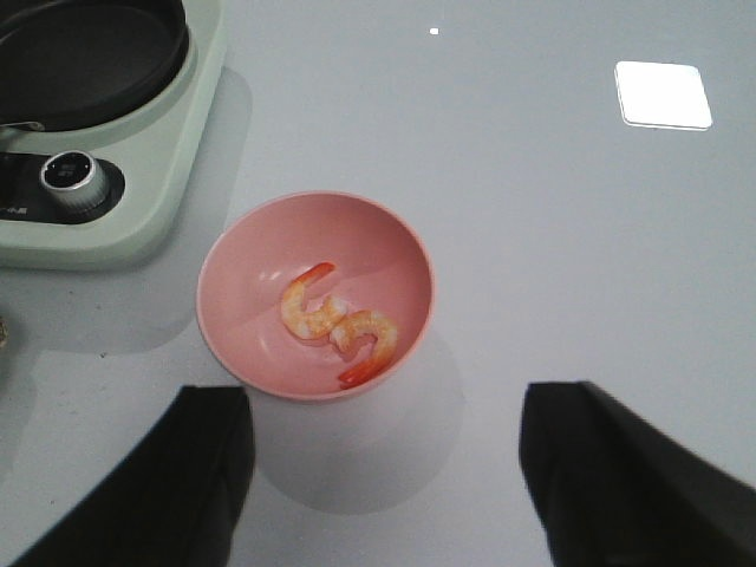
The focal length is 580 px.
range to the orange-pink shrimp located at (315, 324) = 369 mm
the pink bowl width across = 133 mm
